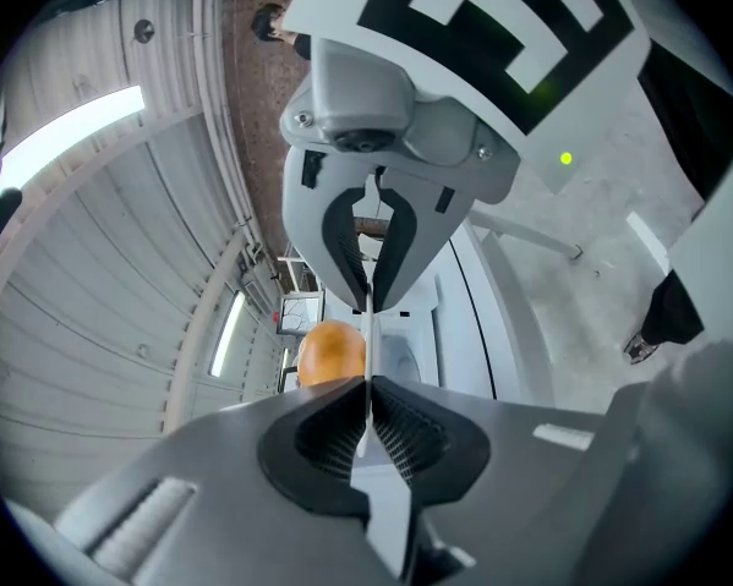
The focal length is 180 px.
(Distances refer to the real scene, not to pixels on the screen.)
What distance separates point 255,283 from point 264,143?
230.0cm

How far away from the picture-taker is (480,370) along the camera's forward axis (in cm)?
26.2

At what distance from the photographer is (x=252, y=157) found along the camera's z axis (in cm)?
191.6

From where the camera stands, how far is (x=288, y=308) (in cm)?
47.9

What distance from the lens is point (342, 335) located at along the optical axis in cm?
15.0

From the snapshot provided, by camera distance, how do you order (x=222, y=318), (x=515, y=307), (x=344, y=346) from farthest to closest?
(x=222, y=318)
(x=515, y=307)
(x=344, y=346)

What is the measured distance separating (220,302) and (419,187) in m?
3.199

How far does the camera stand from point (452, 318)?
0.355 metres

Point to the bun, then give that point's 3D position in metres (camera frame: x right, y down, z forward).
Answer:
(331,352), at (-0.028, 0.048, 0.142)

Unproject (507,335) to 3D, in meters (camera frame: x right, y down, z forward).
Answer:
(0.196, 0.061, 0.218)

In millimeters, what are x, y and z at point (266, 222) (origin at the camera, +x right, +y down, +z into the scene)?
(-1691, -1190, 2793)

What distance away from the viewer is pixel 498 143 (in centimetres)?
6.9

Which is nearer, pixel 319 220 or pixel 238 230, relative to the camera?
pixel 319 220

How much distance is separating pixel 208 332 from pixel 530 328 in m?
3.131

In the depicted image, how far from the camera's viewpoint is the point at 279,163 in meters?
2.022

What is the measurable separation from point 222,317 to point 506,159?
3.320 meters

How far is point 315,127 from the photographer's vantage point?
0.216 feet

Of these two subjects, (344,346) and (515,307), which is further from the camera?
(515,307)
